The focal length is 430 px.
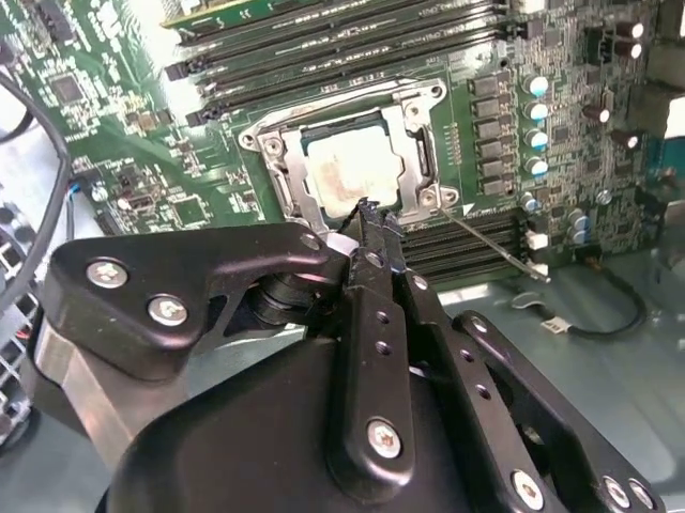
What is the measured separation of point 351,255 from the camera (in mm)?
124

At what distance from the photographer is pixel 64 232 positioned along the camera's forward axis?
0.825 ft

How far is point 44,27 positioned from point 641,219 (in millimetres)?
314

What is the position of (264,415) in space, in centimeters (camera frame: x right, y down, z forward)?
(-1.2, 2.5, 6.5)

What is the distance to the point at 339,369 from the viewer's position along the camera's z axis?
3.04 inches

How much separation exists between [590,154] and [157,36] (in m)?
0.216

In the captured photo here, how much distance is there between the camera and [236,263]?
90 millimetres

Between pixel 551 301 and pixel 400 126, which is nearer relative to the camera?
pixel 400 126

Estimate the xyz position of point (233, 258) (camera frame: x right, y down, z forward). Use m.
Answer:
(-0.023, 0.001, 0.091)

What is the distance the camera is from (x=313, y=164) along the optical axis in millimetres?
210

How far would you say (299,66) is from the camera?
19.1cm

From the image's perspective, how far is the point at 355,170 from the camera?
212 millimetres

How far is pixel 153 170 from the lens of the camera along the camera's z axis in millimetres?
219

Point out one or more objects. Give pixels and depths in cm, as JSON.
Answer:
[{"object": "thin metal locking lever", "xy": [492, 244], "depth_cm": 24.1}, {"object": "cpu cover", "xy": [412, 134], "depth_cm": 20.8}]

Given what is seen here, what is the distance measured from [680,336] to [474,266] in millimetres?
101

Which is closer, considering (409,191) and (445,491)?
(445,491)

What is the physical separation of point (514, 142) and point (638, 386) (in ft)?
0.411

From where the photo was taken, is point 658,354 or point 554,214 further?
point 554,214
